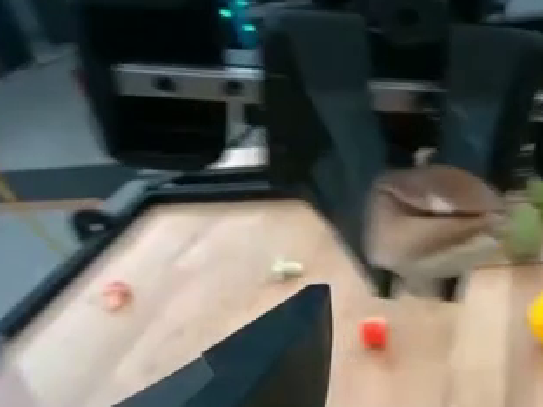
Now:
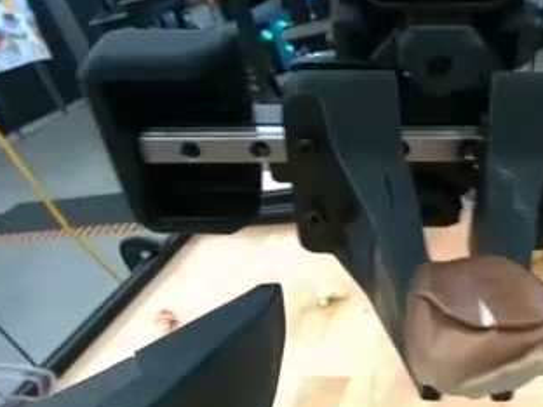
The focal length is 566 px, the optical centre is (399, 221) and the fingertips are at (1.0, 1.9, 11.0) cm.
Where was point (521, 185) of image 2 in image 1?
[474, 124]
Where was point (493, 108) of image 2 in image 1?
[452, 59]
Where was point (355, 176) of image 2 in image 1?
[325, 110]
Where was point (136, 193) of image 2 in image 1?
[109, 126]
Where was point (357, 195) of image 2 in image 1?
[326, 126]
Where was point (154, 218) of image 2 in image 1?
[122, 152]
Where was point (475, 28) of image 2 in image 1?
out of view
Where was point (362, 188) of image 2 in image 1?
[331, 120]
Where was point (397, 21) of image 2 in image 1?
out of view
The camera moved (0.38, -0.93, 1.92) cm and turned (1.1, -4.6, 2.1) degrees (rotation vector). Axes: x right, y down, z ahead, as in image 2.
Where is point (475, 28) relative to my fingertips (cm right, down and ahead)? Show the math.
Same point in image 1: out of view, so can't triangulate
Depth ≈ 16.6 cm
Right of the camera = (x − centre x) × depth / focal length = (475 − 399) × 16.6 / 566 = 2.2 cm
Down from the camera = (y − centre y) × depth / focal length = (28 − 221) × 16.6 / 566 = -5.7 cm
Offset = (right, down, depth) − fingertips = (2.2, -5.7, 16.6) − (1.0, 1.9, 11.0) = (1.2, -7.6, 5.6) cm
Between the fingers? no
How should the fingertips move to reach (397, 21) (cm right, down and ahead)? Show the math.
Same point in image 1: out of view, so can't triangulate
Depth ≈ 16.6 cm
Right of the camera = (x − centre x) × depth / focal length = (397 − 399) × 16.6 / 566 = -0.1 cm
Down from the camera = (y − centre y) × depth / focal length = (21 − 221) × 16.6 / 566 = -5.9 cm
Offset = (right, down, depth) − fingertips = (-0.1, -5.9, 16.6) − (1.0, 1.9, 11.0) = (-1.1, -7.8, 5.6) cm
Between the fingers? no
